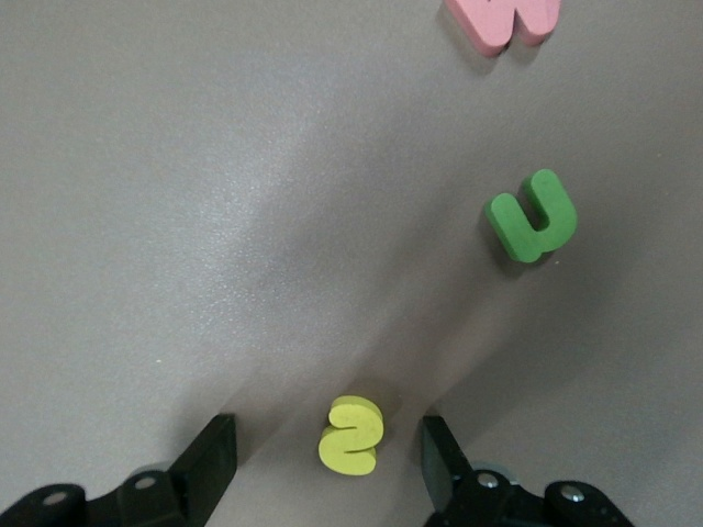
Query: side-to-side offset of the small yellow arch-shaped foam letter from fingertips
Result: right: 7 millimeters
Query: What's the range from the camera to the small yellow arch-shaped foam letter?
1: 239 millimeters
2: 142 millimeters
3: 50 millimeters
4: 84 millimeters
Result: 2
